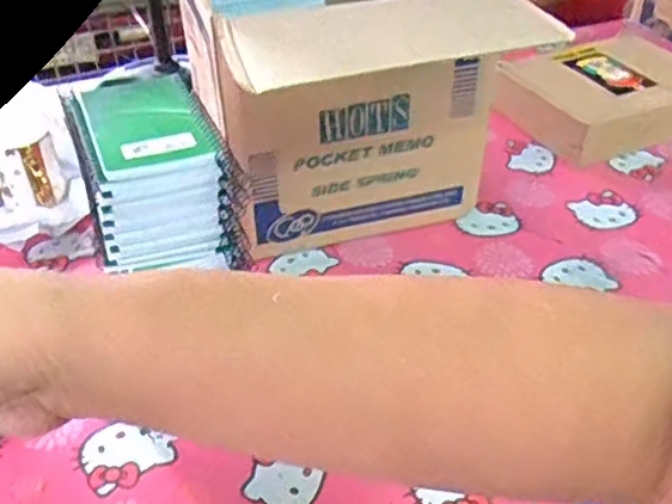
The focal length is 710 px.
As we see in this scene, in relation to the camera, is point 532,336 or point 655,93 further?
point 655,93

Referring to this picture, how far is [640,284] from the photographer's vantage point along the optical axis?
0.804 meters

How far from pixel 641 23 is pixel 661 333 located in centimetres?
123.2

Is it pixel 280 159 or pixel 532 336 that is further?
pixel 280 159

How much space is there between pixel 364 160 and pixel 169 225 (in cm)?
33.4

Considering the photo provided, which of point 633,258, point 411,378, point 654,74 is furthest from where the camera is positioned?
point 654,74

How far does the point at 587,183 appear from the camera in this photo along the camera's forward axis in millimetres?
930

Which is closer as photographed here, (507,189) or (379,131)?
(379,131)

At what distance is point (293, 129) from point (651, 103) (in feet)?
1.781

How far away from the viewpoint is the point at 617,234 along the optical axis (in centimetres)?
86.5

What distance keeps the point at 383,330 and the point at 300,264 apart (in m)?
0.591

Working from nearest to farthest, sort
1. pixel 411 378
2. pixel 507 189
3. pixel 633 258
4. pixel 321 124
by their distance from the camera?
1. pixel 411 378
2. pixel 321 124
3. pixel 633 258
4. pixel 507 189

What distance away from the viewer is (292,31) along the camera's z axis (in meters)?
0.640

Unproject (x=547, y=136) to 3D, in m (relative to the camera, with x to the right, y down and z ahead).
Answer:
(0.294, -0.161, 0.989)

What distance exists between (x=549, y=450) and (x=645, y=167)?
32.13 inches

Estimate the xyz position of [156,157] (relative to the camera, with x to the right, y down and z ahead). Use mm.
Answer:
(-125, -66, 492)

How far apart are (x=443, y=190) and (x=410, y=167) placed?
0.066 metres

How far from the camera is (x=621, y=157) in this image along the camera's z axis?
38.82 inches

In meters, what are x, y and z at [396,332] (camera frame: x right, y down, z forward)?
(0.021, 0.028, 0.245)

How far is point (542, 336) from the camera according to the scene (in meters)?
0.250

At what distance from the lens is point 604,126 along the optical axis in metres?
0.978

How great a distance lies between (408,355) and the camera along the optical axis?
24.4cm

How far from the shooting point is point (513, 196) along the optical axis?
91.6 centimetres
